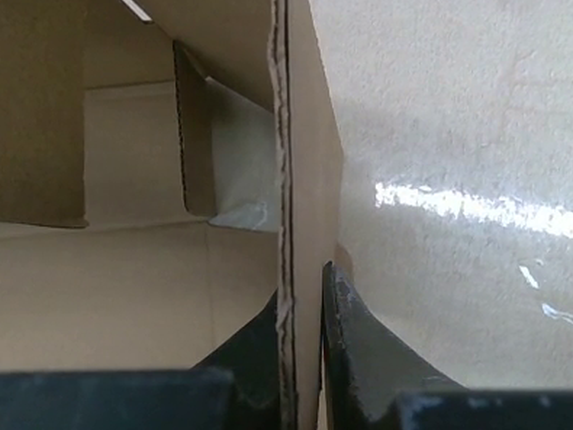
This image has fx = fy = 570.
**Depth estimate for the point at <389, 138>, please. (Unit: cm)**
22.4 cm

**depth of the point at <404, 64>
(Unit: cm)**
22.4 cm

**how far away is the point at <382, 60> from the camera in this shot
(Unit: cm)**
22.5 cm

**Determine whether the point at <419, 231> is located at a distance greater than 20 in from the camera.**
No

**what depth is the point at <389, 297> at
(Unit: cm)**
22.2 cm

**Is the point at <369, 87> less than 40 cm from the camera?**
Yes

